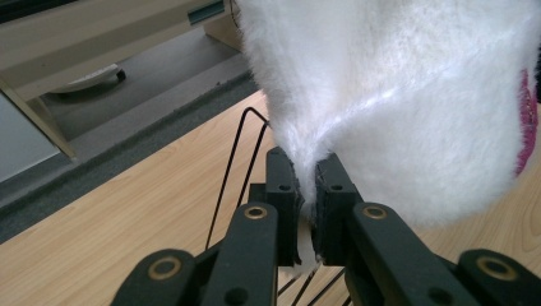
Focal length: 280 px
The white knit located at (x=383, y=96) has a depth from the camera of 94 mm.
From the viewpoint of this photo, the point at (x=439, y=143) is 99 mm away.
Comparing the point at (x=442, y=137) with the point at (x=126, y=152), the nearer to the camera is the point at (x=442, y=137).
